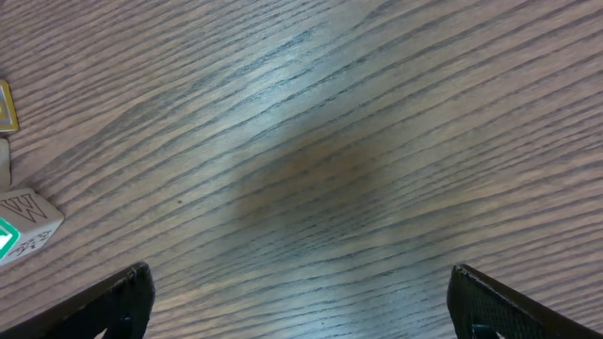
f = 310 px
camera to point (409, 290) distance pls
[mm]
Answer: In camera coordinates, point (409, 290) has a depth of 191 mm.
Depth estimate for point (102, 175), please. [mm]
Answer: The z-distance from the camera to point (102, 175) is 191 mm.
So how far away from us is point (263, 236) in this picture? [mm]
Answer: The camera sees point (263, 236) at a depth of 191 mm.
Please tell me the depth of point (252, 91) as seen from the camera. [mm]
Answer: From where the picture was taken, point (252, 91) is about 179 mm away.
